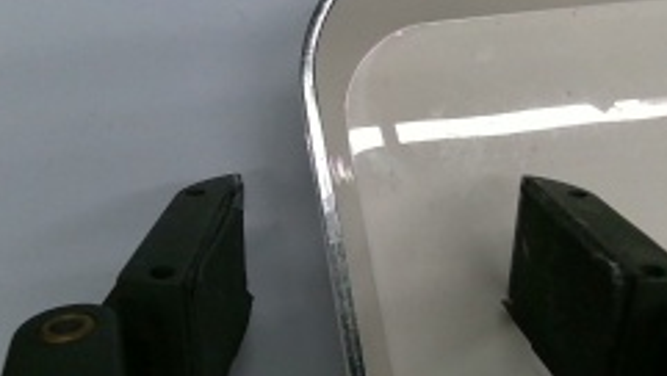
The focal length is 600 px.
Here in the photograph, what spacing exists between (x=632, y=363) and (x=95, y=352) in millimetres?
61

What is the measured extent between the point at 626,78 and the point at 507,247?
0.046 metres

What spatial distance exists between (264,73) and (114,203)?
38mm

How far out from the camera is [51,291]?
0.105 m

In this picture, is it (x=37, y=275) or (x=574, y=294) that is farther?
(x=37, y=275)

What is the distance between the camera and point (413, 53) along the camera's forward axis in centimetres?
12.3

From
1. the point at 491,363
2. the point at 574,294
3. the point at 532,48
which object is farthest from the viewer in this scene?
the point at 532,48

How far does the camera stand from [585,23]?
12.9 centimetres

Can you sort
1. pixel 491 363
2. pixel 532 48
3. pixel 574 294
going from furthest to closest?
1. pixel 532 48
2. pixel 491 363
3. pixel 574 294

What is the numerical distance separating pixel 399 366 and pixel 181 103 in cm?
6.4

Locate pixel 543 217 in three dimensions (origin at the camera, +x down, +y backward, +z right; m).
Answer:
(0.004, -0.086, 0.030)

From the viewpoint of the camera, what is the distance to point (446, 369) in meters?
0.104

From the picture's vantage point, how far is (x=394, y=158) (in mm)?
116

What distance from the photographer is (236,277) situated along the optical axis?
0.296 feet

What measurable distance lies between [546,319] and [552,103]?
2.08 inches

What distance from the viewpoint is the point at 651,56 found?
0.127 metres

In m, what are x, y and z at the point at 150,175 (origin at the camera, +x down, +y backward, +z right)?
(-0.002, -0.113, -0.034)

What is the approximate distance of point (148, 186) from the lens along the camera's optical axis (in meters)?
0.112

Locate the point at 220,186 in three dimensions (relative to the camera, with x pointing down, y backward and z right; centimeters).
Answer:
(0.0, -9.2, -1.7)

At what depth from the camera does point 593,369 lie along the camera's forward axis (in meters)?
0.073

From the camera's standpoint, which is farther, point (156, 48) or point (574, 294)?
point (156, 48)

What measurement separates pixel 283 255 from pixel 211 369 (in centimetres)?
3.6
